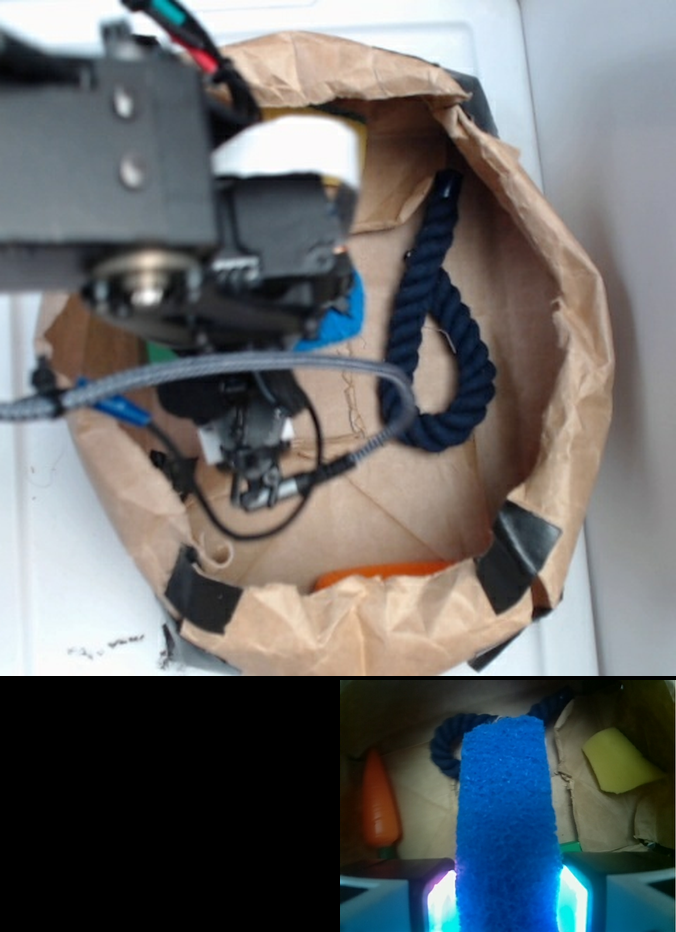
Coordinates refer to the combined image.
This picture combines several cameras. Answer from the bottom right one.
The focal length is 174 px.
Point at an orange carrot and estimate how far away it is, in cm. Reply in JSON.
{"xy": [378, 803], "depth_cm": 15.3}
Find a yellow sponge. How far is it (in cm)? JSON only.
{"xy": [618, 762], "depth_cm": 13.2}
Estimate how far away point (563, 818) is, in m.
0.165
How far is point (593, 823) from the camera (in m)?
0.158
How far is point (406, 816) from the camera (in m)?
0.169
